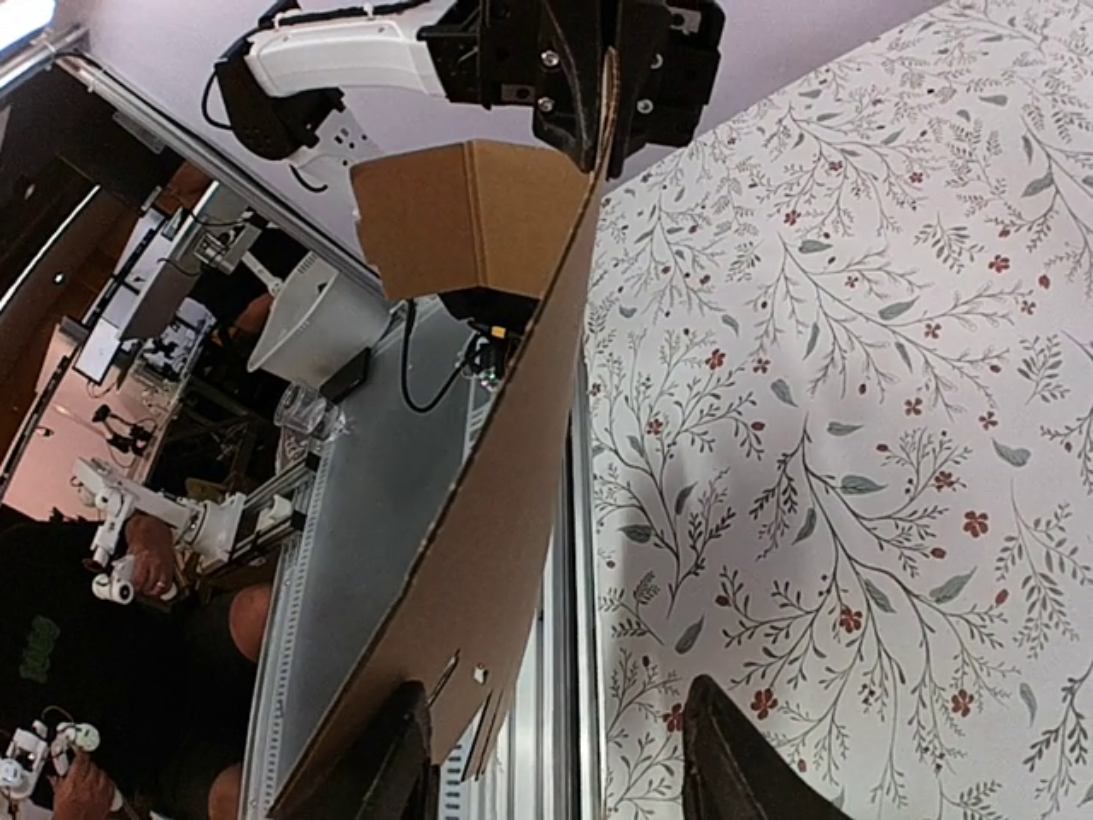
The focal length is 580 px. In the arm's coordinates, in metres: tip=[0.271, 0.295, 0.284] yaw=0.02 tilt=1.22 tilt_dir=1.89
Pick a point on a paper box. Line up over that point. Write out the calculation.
Paper box: pixel (518, 238)
Where the gripper would land: (864, 738)
Offset right in the picture ≈ -0.031 m
Offset up in the picture ≈ 0.191 m
Picture right, in the arm's axes = (cos(yaw), sin(yaw)) = (cos(0.02), sin(0.02)) = (1.000, 0.020)
Picture up, in the arm's axes = (-sin(yaw), cos(yaw)) = (-0.020, 1.000)
Move = offset right × picture right + offset up × picture up = -0.031 × (1.000, 0.020) + 0.191 × (-0.020, 1.000) = (-0.035, 0.190) m
New position = tip + move = (0.271, 0.295) + (-0.035, 0.190) = (0.236, 0.485) m
Length of the move = √((-0.035)² + 0.190²) = 0.193 m
Already lined up (within 0.02 m)? 0.193 ≥ 0.02, so no
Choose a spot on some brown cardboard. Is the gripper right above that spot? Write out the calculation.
Brown cardboard: pixel (472, 214)
Where the gripper would land: (864, 738)
Offset right in the picture ≈ -0.039 m
Offset up in the picture ≈ 0.194 m
Picture right, in the arm's axes = (cos(yaw), sin(yaw)) = (cos(0.02), sin(0.02)) = (1.000, 0.020)
Picture up, in the arm's axes = (-sin(yaw), cos(yaw)) = (-0.020, 1.000)
Move = offset right × picture right + offset up × picture up = -0.039 × (1.000, 0.020) + 0.194 × (-0.020, 1.000) = (-0.043, 0.193) m
New position = tip + move = (0.271, 0.295) + (-0.043, 0.193) = (0.228, 0.488) m
Length of the move = √((-0.043)² + 0.193²) = 0.198 m
Lined up (within 0.02 m)? 0.198 ≥ 0.02, so no
